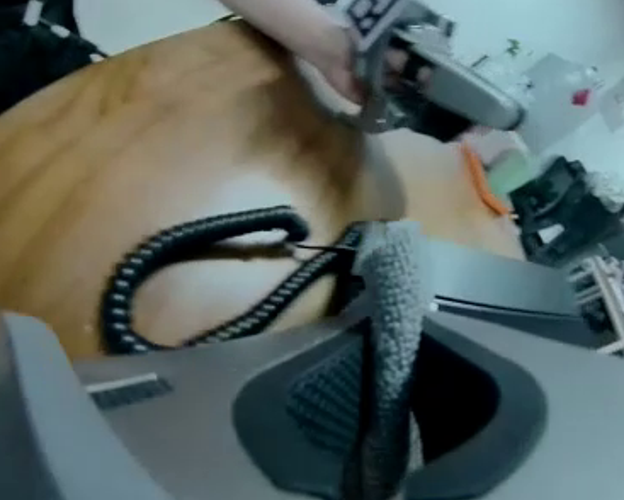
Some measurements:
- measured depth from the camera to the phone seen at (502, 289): 13.5 centimeters.
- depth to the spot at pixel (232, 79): 19.3 centimeters.
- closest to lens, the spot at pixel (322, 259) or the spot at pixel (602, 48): The spot at pixel (322, 259).
